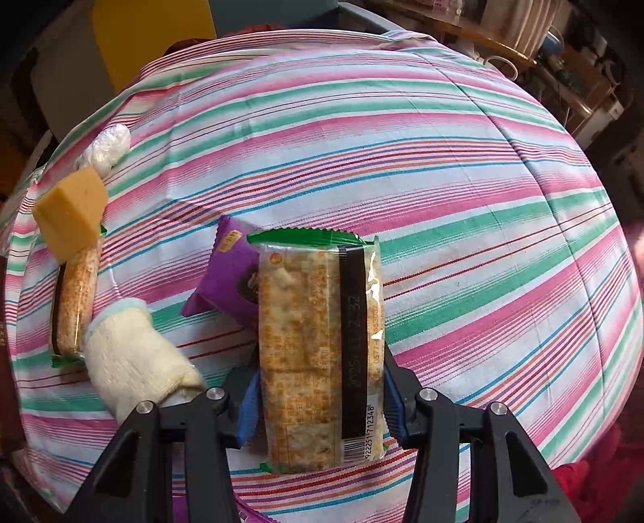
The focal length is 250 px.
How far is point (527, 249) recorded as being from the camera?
138mm

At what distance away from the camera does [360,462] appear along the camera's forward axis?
86 mm

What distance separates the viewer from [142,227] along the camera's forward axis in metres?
0.148

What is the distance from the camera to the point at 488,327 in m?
0.123

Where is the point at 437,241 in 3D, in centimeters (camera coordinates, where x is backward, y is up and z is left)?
(-14.0, 2.5, -7.2)

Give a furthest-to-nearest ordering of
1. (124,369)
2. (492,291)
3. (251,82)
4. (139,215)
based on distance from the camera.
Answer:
(251,82) → (139,215) → (492,291) → (124,369)

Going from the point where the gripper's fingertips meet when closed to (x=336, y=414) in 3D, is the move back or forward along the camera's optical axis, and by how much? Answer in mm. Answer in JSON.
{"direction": "back", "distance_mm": 41}

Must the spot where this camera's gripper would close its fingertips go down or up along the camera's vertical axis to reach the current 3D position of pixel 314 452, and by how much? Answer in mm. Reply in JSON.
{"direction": "down", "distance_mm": 34}

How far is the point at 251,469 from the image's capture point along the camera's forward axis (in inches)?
4.02

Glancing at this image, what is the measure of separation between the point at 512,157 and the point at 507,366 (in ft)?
0.647

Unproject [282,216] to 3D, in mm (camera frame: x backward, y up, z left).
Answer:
(-146, 40, 23)

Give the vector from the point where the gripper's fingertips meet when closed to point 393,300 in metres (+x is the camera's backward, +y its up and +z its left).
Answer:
(0.000, 0.026, -0.038)

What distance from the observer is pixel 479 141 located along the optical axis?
17.0 cm

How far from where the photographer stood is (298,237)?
0.097m

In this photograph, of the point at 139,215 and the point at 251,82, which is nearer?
the point at 139,215

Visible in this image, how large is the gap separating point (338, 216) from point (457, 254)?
0.078 meters

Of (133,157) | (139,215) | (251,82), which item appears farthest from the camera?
(251,82)

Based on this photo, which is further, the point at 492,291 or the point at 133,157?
the point at 133,157

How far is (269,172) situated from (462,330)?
0.159 m

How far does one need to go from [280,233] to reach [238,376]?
0.059 meters

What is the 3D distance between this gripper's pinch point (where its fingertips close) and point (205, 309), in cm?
7.0

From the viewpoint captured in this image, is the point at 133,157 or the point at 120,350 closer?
the point at 120,350

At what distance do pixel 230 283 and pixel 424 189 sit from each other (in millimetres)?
137

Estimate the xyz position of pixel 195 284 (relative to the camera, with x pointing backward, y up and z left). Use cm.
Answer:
(-13.4, -0.2, 7.4)

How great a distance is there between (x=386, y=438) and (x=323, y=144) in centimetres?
19.5

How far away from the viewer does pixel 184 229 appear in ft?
0.478

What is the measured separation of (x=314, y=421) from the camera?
0.087m
